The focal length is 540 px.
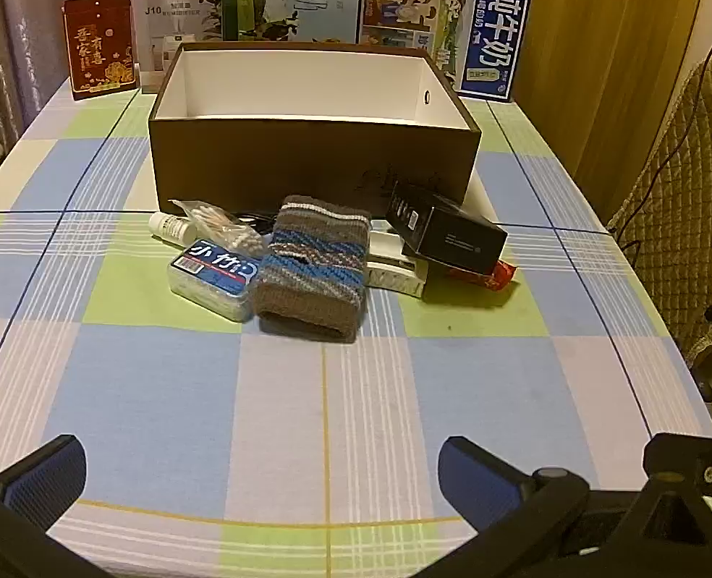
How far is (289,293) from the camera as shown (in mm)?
446

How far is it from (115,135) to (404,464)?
0.58 m

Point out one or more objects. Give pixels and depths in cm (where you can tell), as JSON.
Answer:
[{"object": "checked tablecloth", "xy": [147, 372], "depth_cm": 40.9}, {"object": "small white bottle", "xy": [172, 227], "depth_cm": 51.8}, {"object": "open brown box", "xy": [313, 155], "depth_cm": 53.2}, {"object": "blue-lidded clear case", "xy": [213, 278]}, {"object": "white carton", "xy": [396, 270], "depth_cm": 50.3}, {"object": "red packet", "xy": [497, 278], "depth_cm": 52.0}]

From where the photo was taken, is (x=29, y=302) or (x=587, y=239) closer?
(x=29, y=302)

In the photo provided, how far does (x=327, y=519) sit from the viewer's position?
1.122 ft

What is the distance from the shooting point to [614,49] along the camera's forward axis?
946 mm

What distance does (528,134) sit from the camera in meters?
0.82

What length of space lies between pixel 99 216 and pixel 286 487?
1.237 feet

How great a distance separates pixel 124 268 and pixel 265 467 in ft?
0.84

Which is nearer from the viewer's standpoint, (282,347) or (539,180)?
(282,347)

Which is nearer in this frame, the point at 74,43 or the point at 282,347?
the point at 282,347

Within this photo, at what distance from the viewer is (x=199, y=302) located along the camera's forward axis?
46.9cm

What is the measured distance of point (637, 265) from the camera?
3.513 feet

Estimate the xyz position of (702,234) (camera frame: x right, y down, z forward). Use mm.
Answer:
(690, -112, 902)

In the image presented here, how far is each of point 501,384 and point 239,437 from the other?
224 millimetres

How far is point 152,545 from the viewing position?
30.6cm

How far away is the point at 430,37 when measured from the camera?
81.1 centimetres

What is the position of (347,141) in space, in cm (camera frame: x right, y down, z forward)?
(-0.6, -14.7, 52.6)
